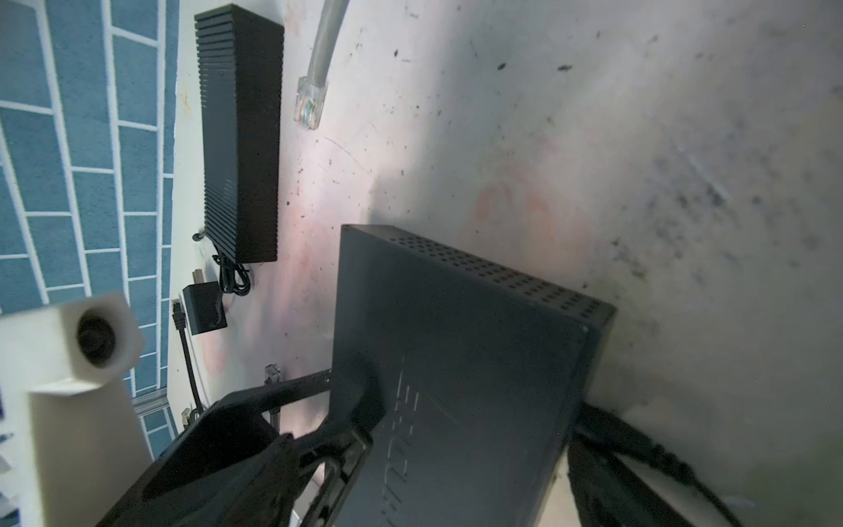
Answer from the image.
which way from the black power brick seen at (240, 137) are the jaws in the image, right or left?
right
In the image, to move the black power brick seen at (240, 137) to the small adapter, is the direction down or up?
down
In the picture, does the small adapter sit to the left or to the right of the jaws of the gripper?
left
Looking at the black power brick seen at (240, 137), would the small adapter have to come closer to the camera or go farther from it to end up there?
closer
